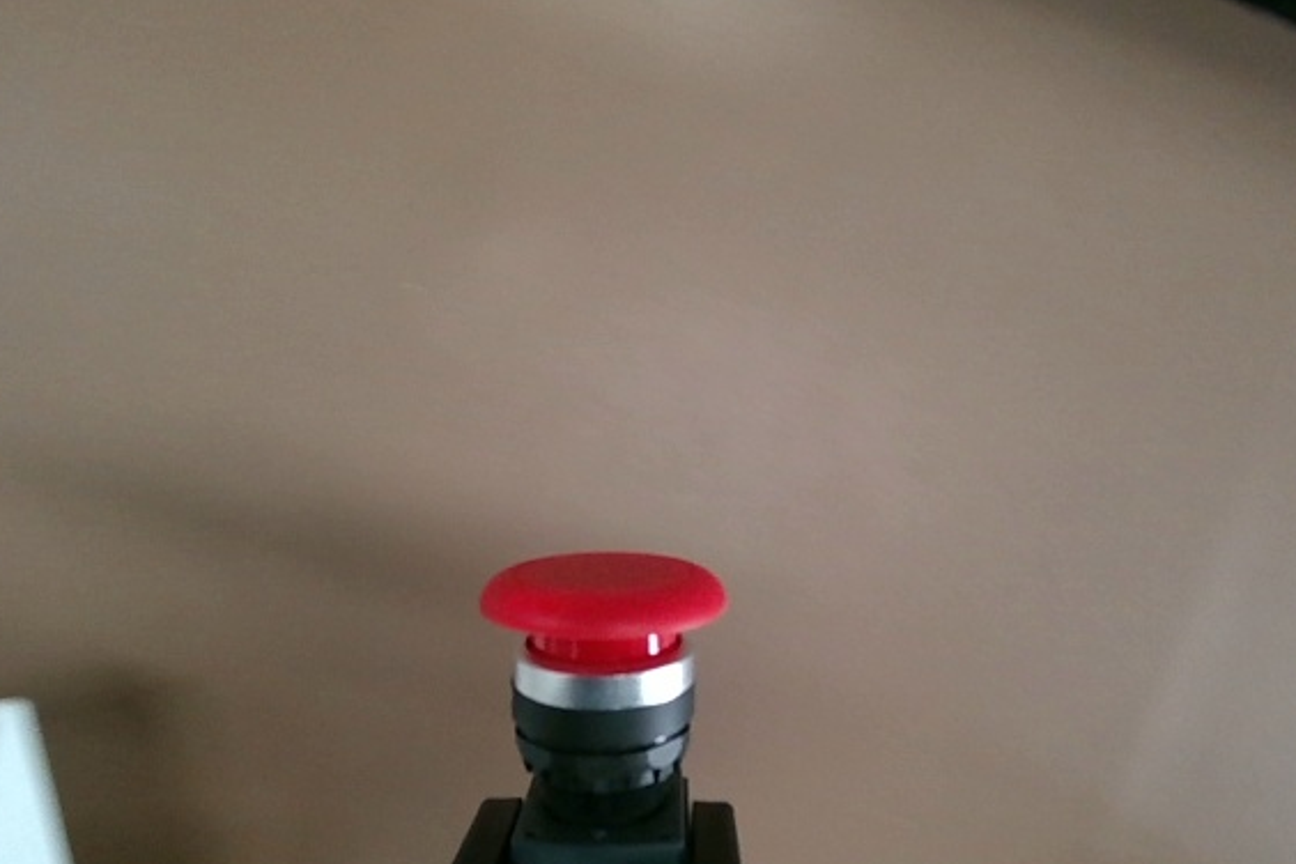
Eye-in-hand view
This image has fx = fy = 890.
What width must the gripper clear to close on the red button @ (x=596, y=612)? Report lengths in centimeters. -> 3.7 cm, roughly.
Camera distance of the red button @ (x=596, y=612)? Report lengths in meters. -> The red button @ (x=596, y=612) sits about 0.130 m away.
